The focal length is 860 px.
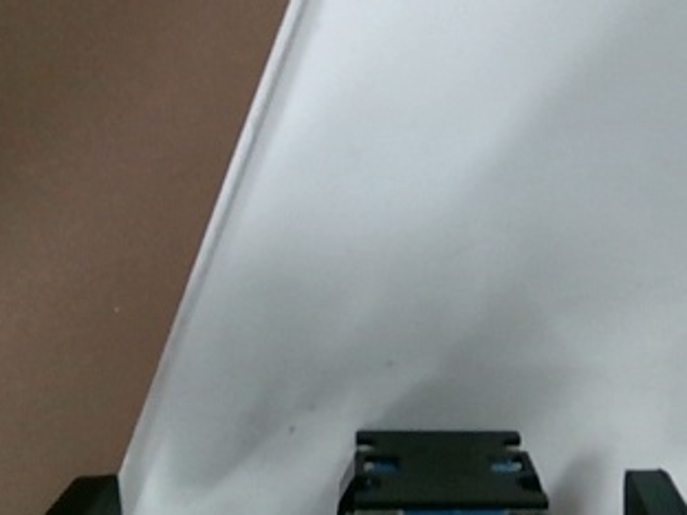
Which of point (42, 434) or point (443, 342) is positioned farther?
point (42, 434)

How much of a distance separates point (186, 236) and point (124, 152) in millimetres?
28

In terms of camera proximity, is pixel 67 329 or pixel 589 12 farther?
pixel 67 329

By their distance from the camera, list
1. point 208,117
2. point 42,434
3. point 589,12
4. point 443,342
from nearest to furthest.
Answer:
point 589,12, point 443,342, point 208,117, point 42,434

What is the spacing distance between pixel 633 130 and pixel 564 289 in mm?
34

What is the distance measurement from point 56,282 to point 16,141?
40 millimetres

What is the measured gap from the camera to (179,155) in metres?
0.233

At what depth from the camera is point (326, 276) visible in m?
0.169

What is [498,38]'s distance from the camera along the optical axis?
0.499ft

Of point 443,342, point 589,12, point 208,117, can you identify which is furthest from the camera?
point 208,117

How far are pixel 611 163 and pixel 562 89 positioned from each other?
1.8 cm

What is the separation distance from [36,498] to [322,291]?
139 millimetres

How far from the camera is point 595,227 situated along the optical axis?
163 mm

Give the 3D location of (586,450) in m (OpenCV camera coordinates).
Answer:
(0.051, 0.040, 0.177)

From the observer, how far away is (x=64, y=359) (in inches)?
9.80

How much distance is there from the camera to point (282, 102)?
16.0 cm

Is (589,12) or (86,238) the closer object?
(589,12)

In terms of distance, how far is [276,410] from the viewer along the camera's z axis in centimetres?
17.8

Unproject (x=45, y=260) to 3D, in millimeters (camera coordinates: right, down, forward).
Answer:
(-80, 0, 241)

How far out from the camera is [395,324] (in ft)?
0.561

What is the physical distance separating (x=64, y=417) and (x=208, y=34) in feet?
0.379

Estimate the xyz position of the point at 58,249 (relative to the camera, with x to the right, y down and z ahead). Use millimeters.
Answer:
(-77, -3, 240)

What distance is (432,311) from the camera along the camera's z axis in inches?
6.68
